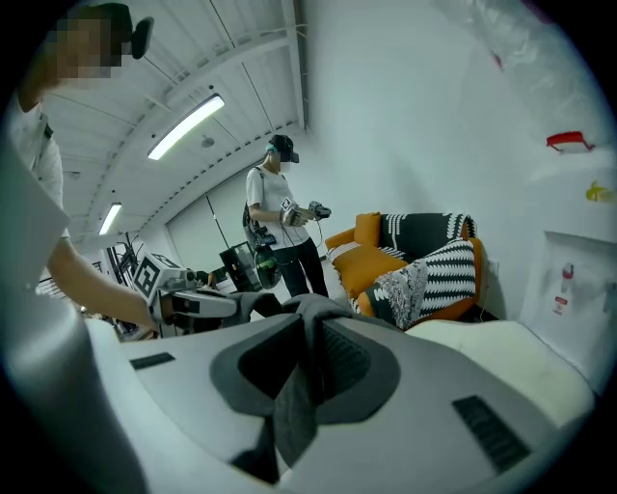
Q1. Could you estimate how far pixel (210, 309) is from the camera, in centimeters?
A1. Pixel (210, 309) sits about 17.5 cm away.

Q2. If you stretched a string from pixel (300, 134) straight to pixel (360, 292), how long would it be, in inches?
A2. About 130.3 in, straight-line.

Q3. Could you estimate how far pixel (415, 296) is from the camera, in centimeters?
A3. Around 45.3 cm.

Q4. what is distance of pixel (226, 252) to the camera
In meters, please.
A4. Approximately 2.794 m.

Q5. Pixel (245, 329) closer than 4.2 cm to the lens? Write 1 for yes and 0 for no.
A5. 0

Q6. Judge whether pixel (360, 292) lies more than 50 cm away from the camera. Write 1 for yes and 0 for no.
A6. 1

